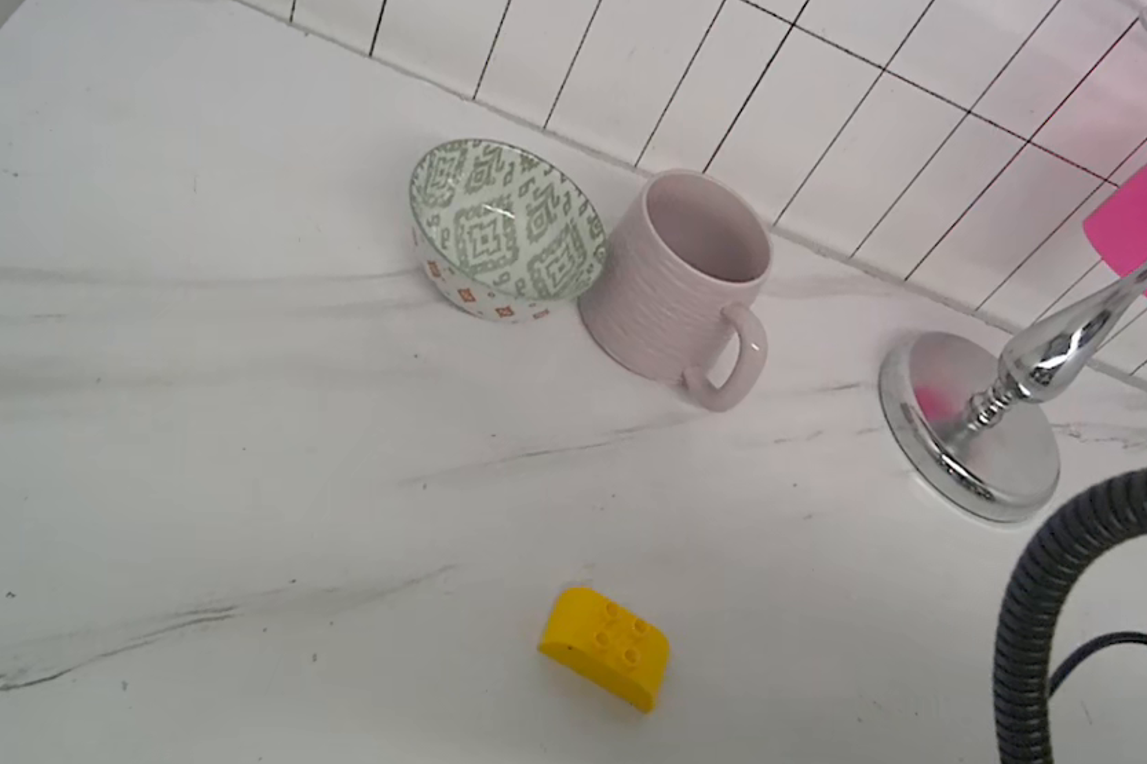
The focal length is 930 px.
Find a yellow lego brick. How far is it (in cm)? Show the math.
Pixel: (598, 639)
Endpoints: (552, 612), (664, 677)
Apparent span = √((664 - 552)² + (677 - 612)²) = 129 px
True span ≈ 6.2 cm
Depth = focal length · true span / apparent span = 930 · 6.2 / 129 = 44.7 cm
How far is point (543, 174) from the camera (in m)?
0.56
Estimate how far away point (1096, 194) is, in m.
0.71
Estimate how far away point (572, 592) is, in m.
0.45
